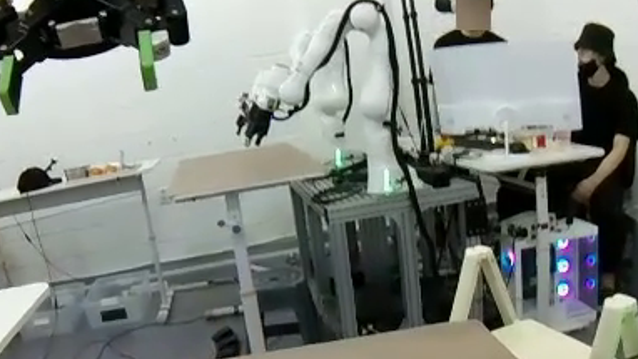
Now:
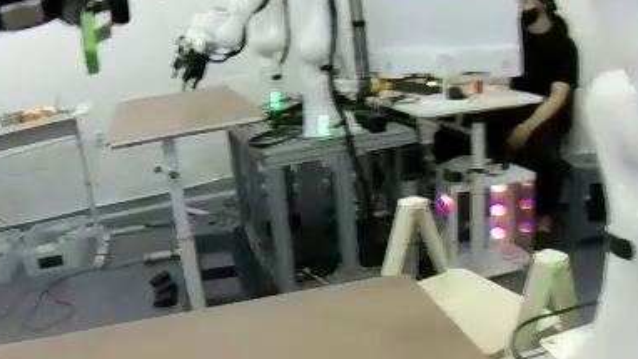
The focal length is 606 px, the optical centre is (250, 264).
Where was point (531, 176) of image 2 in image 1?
[595, 231]
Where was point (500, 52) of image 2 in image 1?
[560, 106]
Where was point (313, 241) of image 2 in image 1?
[376, 298]
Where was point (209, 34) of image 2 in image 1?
[272, 90]
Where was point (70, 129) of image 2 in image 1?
[135, 184]
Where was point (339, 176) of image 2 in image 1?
[403, 232]
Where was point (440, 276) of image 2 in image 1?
[508, 327]
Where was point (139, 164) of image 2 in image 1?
[203, 220]
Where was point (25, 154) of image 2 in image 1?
[90, 208]
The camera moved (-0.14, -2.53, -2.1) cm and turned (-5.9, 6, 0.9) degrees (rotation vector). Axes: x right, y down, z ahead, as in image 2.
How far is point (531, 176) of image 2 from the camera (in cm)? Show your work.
In image 1: (595, 231)
Lens distortion: too large to triangulate
Estimated depth ≈ 271.4 cm
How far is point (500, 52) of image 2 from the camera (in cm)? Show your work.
In image 1: (560, 106)
Lens distortion: too large to triangulate
Estimated depth ≈ 228.8 cm
